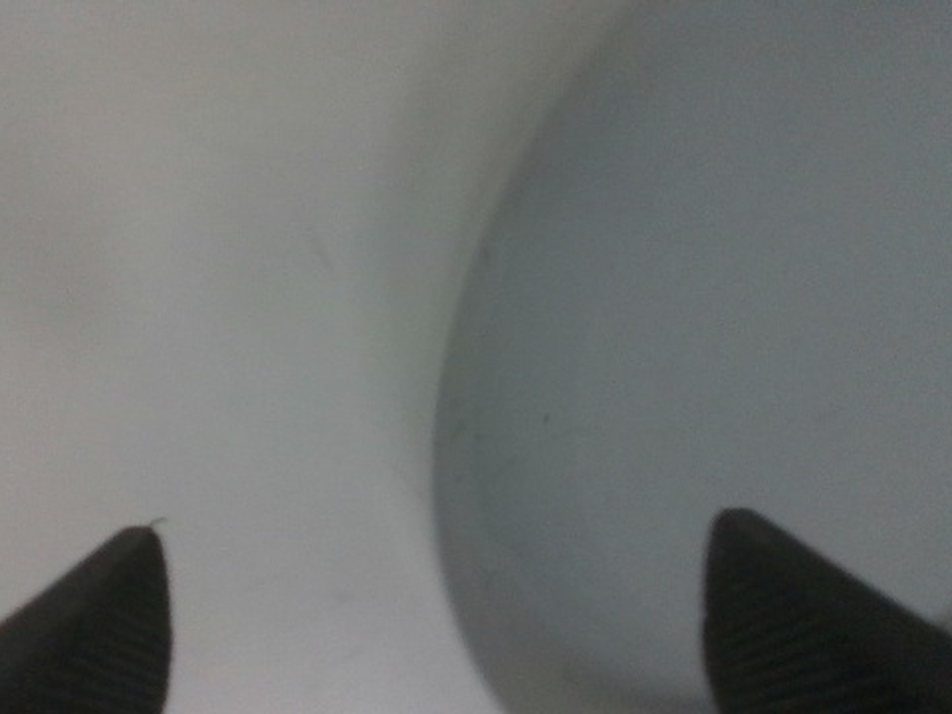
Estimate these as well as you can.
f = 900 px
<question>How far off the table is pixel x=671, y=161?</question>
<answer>0 mm.</answer>
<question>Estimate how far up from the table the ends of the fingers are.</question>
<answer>56 mm.</answer>
